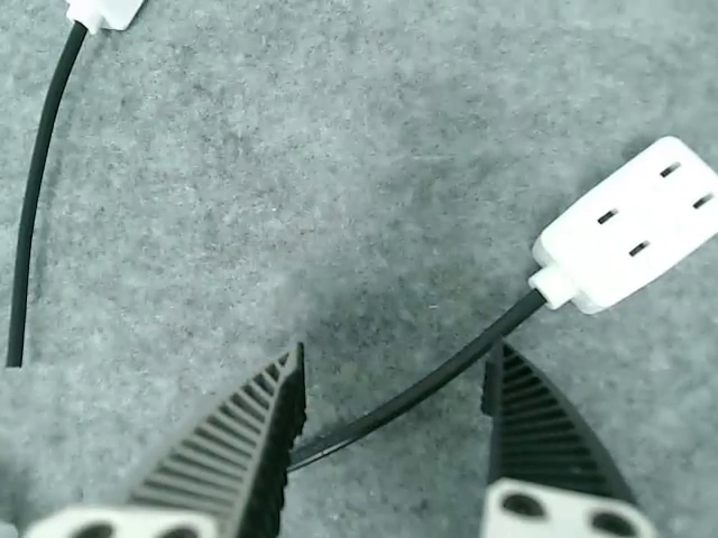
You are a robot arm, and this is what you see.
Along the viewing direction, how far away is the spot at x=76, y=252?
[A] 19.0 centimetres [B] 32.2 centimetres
A
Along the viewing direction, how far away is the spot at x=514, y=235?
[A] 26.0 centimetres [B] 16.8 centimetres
B
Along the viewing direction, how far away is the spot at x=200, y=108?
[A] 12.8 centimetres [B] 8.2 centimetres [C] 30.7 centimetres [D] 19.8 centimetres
D
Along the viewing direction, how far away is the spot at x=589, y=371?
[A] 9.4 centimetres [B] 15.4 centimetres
B
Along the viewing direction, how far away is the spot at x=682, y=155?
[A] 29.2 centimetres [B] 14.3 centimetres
B
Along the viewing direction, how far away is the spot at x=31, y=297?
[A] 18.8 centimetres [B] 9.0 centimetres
A
